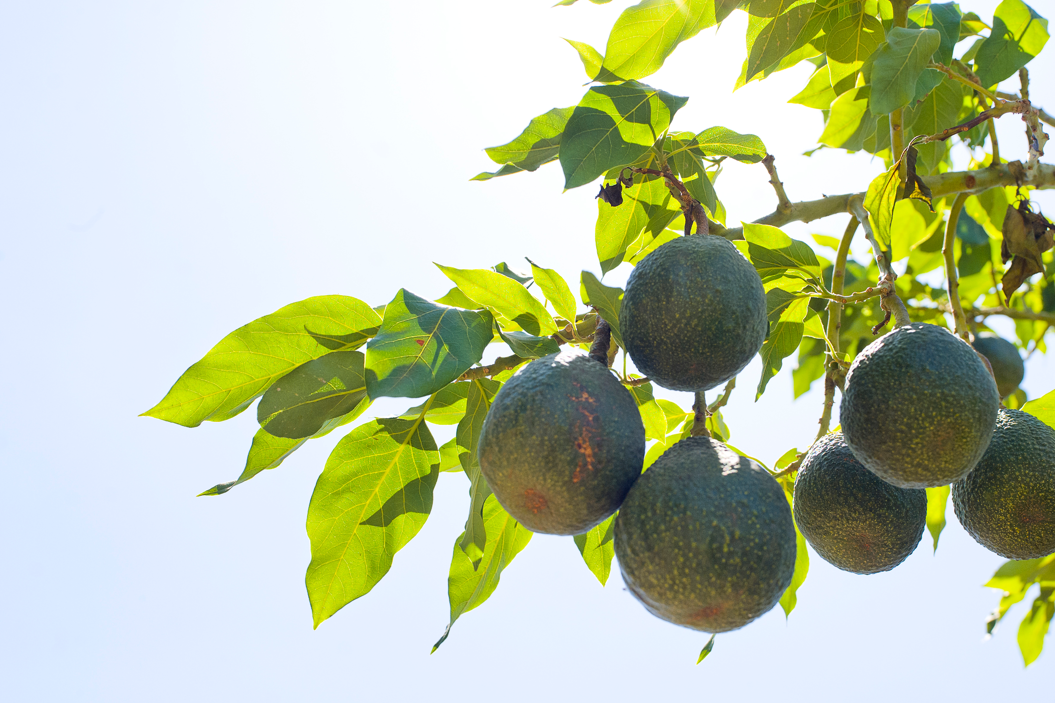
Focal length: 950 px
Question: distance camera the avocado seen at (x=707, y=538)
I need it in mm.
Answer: About 430 mm

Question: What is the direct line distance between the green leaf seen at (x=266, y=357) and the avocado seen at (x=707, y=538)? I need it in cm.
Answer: About 27.6 cm

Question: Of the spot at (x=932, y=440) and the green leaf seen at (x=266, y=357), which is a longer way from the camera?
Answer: The green leaf seen at (x=266, y=357)

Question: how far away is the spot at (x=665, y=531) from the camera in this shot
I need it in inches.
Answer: About 17.0 in

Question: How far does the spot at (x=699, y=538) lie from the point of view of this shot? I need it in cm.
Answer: About 42.9 cm

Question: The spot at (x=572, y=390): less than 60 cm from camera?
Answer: Yes

